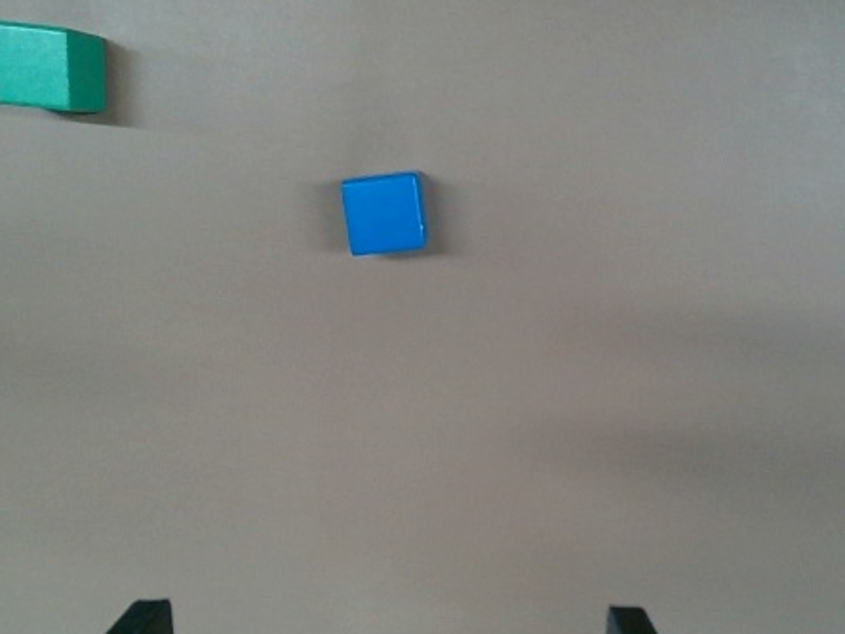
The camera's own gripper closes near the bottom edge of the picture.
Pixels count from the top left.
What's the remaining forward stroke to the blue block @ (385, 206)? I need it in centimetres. 33.1 cm
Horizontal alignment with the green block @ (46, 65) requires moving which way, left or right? Left
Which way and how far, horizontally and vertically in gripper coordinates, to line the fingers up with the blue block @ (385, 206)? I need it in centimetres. Left: 2.6 cm, then up: 11.7 cm
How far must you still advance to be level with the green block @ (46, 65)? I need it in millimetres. 316 mm
